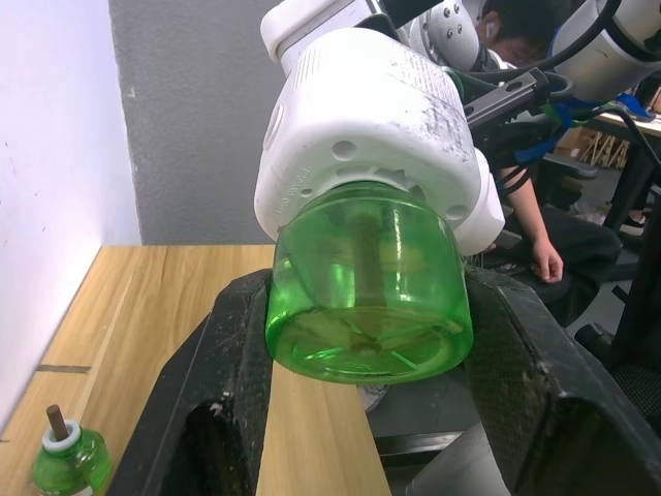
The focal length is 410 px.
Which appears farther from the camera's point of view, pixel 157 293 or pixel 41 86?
pixel 157 293

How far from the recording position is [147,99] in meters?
0.646

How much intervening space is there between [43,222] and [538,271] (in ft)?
3.322

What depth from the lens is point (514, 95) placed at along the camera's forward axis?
0.607ft

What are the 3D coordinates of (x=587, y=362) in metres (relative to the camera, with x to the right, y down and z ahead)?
(0.039, 0.018, 0.061)

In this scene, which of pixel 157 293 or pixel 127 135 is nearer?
pixel 157 293

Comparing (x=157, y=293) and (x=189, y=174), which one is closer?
(x=157, y=293)

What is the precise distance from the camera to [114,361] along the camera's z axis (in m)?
0.374

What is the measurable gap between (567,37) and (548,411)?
314mm

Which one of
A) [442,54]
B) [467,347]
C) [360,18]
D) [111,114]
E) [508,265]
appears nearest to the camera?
[467,347]

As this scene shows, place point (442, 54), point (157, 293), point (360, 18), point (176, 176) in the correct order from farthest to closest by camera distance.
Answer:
point (176, 176)
point (157, 293)
point (442, 54)
point (360, 18)

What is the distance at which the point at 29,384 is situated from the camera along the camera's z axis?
1.124 feet

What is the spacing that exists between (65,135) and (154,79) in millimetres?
245

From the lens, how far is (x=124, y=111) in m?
0.646

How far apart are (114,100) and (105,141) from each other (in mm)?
73

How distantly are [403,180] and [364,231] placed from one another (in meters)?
0.017

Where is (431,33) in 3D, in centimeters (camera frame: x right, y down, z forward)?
(7.1, -14.3, 27.8)

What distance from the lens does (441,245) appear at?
0.082 m

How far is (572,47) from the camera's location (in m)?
0.275

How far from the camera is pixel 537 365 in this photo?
0.061 metres

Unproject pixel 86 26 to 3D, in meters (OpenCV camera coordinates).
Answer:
(-0.294, -0.266, 0.502)

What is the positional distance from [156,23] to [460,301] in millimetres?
673

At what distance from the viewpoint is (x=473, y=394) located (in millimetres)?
81
